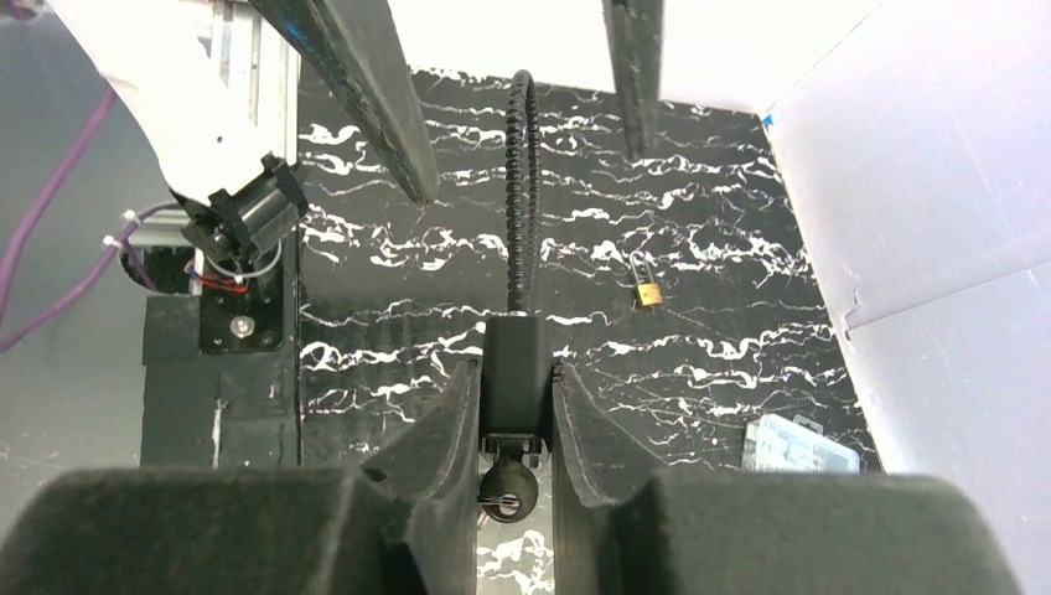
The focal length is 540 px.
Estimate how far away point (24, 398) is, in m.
0.421
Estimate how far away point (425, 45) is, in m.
0.677
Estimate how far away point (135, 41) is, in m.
0.305
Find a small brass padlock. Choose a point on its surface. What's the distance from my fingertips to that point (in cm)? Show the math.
Where the fingertips would meet: pixel (519, 372), depth ≈ 14.9 cm
Small brass padlock: pixel (647, 290), depth ≈ 66.1 cm
Forward = object depth − fingertip depth = 66.1 − 14.9 = 51.2 cm
Right of the fingertips ≈ 15.1 cm
Down from the fingertips ≈ -3.4 cm
Total distance = √(forward² + right² + down²) = √(51.2² + 15.1² + (-3.4)²) = 53.5 cm
